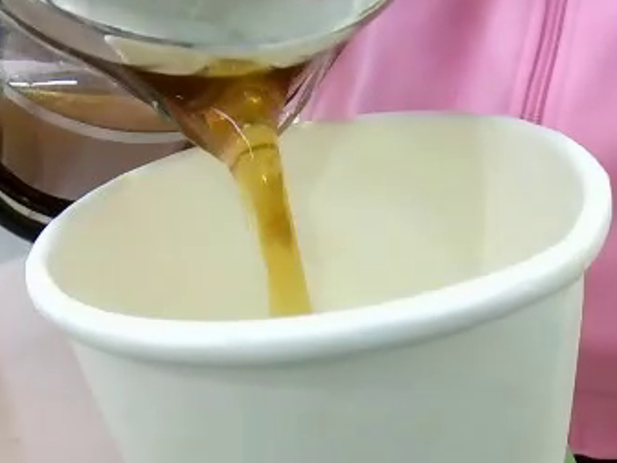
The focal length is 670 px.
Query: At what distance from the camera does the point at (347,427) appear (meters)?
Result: 0.064 m
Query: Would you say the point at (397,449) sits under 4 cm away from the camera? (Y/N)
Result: N
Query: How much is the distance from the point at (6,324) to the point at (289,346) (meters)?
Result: 0.608 m
